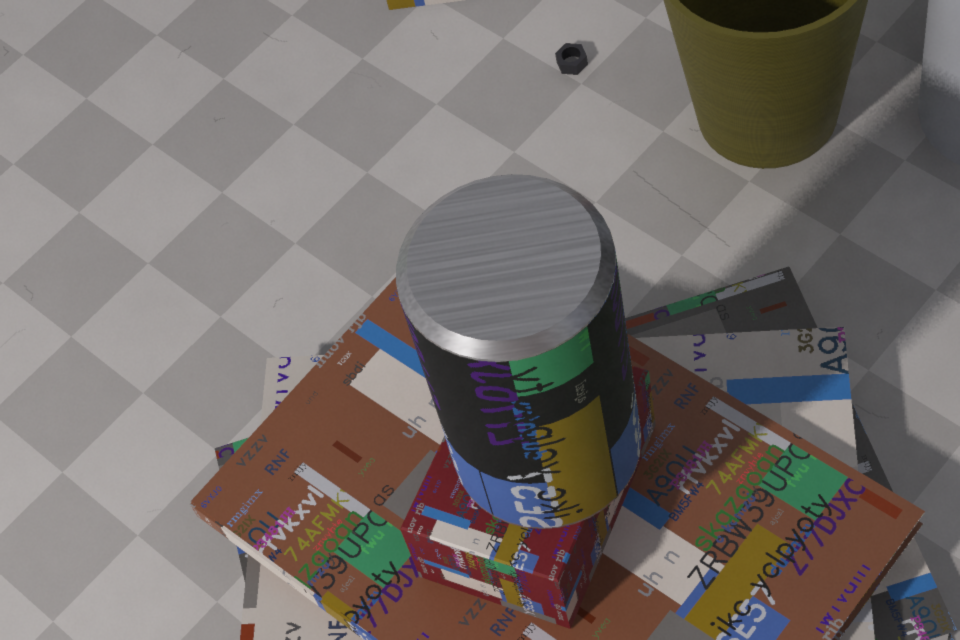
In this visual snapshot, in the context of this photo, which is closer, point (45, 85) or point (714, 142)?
point (714, 142)

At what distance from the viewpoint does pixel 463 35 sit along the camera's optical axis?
85.6cm

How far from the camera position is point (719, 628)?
645mm

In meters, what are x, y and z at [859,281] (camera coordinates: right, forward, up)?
(0.157, 0.756, 0.016)

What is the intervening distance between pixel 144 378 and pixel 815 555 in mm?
297

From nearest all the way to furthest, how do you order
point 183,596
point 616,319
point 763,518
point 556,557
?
point 616,319 → point 556,557 → point 763,518 → point 183,596

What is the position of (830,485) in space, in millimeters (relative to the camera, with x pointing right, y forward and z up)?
(128, 668, -60)

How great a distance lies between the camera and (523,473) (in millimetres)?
589

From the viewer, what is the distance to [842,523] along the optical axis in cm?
66.0

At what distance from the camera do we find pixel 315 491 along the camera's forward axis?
697mm

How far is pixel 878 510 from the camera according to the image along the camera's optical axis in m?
0.661

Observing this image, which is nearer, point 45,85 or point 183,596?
point 183,596

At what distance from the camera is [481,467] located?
0.596 m

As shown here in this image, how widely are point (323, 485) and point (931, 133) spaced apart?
0.302 m

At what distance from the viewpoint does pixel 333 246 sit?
80.3 cm

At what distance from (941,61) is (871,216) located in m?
0.072

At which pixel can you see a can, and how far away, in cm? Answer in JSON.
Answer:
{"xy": [524, 347], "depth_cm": 52.7}

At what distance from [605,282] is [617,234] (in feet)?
0.829
